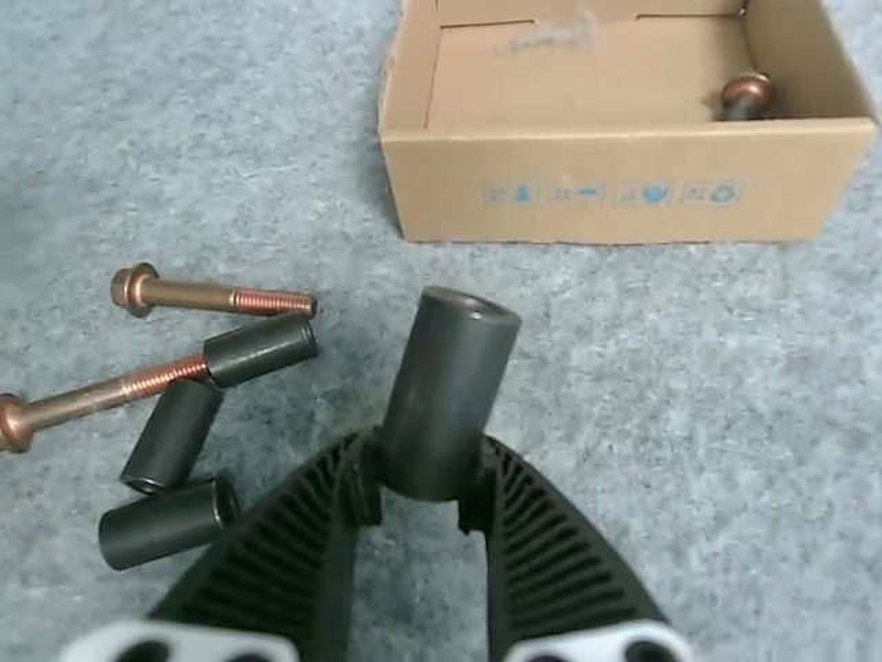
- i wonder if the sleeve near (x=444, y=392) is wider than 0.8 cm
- Yes
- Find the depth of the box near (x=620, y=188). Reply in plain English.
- From where the picture was taken, the box near (x=620, y=188) is about 21.1 cm away.
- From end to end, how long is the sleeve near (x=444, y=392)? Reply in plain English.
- The length of the sleeve near (x=444, y=392) is about 3.8 cm.
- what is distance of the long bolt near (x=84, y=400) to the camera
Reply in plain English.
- The camera is separated from the long bolt near (x=84, y=400) by 20.8 cm.
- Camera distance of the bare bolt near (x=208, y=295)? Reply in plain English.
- From the lens, the bare bolt near (x=208, y=295) is about 22.6 cm away.
